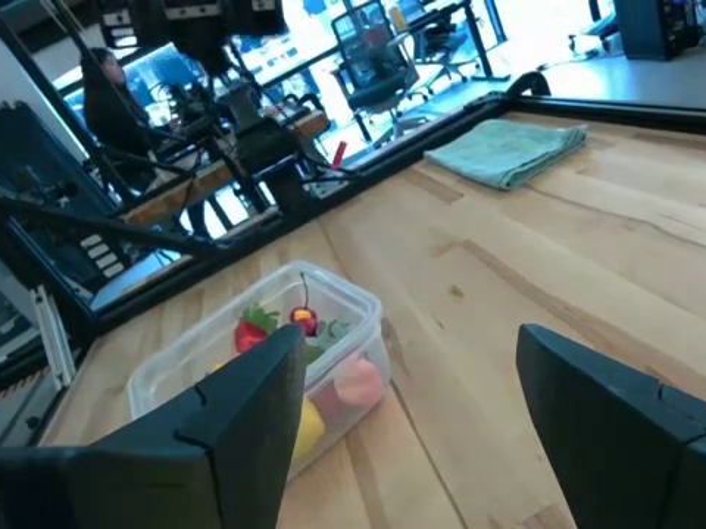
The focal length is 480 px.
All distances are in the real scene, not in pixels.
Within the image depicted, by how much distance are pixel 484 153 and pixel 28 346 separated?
0.731m

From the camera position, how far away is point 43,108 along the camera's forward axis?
11.999 feet

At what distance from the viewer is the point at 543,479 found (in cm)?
23.2

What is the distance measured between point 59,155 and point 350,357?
388.1cm

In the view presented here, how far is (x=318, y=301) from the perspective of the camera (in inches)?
15.98

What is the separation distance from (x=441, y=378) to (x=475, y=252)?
0.156 metres

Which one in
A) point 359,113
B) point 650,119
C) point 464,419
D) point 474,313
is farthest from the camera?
point 359,113

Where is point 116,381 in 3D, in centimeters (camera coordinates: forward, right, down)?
(57.0, -27.4, 13.6)

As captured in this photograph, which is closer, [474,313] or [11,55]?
[474,313]

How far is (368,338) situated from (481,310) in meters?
0.117

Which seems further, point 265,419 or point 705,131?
point 705,131

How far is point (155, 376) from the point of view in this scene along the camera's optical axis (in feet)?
1.182

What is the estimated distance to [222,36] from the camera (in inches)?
20.27

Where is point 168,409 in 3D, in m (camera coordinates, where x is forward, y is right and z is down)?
(0.068, -0.026, 0.020)

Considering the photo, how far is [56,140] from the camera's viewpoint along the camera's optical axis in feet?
11.413

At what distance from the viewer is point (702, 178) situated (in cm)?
37.2

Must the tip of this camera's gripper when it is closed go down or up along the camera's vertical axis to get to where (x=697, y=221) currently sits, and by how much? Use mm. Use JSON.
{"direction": "up", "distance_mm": 50}

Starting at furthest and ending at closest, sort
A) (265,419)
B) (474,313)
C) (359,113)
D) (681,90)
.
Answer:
(359,113) > (681,90) > (474,313) > (265,419)

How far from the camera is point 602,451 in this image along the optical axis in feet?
0.240

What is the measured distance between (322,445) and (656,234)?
0.284 metres

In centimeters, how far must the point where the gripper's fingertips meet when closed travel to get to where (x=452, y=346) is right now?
24.7

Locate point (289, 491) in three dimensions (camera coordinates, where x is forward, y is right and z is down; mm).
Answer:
(303, -40, 143)

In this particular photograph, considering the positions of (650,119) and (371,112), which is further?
(371,112)

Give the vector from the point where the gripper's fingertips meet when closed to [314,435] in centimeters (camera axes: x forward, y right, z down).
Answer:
(19.5, -4.1, 8.9)

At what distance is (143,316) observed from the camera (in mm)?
719

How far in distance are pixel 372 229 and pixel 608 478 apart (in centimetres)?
52.8

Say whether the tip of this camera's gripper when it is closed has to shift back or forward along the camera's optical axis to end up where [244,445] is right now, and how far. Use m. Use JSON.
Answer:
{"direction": "back", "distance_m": 0.041}
